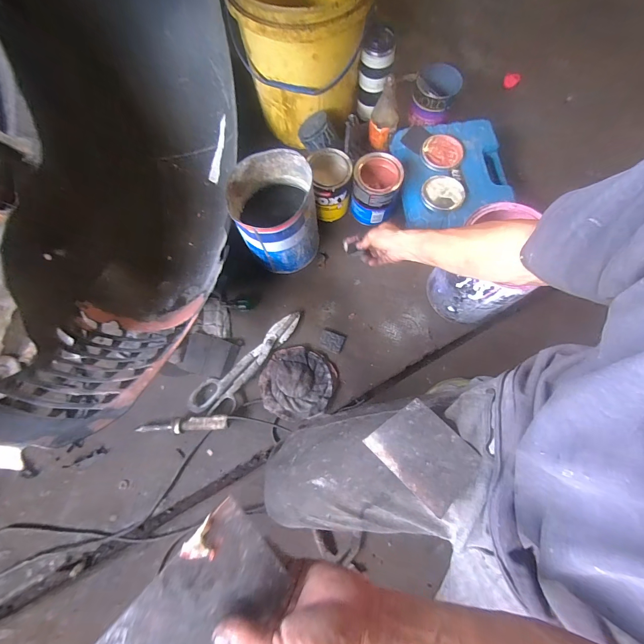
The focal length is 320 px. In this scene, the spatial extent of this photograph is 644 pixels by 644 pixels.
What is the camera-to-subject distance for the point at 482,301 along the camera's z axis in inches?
22.30

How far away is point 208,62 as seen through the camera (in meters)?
0.701

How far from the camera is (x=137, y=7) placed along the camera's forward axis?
61.9 centimetres

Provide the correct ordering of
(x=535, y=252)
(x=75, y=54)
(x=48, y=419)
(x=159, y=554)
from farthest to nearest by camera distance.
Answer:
(x=75, y=54) > (x=159, y=554) > (x=48, y=419) > (x=535, y=252)

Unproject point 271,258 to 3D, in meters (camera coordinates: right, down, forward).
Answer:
(-0.107, -0.134, 0.672)

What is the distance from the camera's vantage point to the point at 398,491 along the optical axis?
0.394 metres

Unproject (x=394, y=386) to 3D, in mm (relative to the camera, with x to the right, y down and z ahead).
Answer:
(152, 135, 666)

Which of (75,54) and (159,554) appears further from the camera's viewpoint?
(75,54)

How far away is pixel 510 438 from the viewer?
358mm

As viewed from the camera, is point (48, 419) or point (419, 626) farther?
point (48, 419)

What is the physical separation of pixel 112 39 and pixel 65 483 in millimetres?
885

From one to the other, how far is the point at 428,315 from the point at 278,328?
331 millimetres

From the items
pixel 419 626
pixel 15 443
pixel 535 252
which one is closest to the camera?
pixel 419 626

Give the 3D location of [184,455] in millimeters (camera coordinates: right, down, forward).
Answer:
(-271, 263, 623)

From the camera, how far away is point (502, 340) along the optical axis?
2.240ft

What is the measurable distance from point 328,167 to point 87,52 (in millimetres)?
531

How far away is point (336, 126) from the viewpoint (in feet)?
2.587

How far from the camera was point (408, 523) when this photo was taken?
414 mm

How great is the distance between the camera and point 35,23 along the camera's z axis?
1.883ft

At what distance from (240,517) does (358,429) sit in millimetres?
212

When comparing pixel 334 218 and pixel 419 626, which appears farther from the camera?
pixel 334 218

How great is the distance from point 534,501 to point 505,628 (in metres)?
0.121

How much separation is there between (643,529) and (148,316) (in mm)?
719
